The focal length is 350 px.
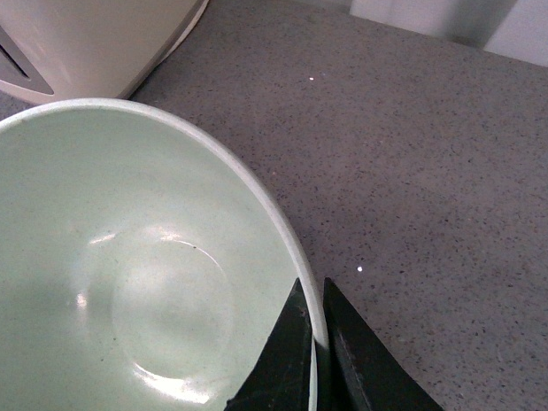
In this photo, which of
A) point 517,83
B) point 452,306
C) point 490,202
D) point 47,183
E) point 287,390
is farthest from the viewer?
point 517,83

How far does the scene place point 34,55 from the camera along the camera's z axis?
262 millimetres

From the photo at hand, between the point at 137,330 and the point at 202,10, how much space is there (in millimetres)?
383

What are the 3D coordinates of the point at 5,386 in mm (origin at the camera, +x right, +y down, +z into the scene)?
(-98, 66, 127)

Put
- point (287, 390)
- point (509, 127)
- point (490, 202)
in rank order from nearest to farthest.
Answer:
point (287, 390)
point (490, 202)
point (509, 127)

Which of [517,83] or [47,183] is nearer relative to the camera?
[47,183]

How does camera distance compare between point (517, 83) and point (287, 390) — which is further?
point (517, 83)

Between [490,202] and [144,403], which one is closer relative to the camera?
[144,403]

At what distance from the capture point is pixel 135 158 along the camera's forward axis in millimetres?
117

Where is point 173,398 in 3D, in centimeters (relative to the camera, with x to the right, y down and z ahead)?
(-3.9, 7.5, 13.5)

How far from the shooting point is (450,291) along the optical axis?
0.260m

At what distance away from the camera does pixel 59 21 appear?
0.830 ft

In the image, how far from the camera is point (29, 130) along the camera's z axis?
98mm

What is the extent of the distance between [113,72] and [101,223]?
0.224m

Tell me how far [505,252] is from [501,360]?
8.2cm

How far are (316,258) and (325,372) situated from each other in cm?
19.8

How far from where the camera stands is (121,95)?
12.98 inches

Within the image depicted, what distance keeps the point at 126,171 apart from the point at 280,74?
0.277 meters

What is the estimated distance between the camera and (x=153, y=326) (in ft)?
0.458

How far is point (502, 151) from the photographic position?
0.313 meters

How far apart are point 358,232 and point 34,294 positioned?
0.717 feet

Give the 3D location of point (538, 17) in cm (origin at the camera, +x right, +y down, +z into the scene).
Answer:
(24.7, -17.6, 32.8)

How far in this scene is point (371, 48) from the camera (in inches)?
14.82
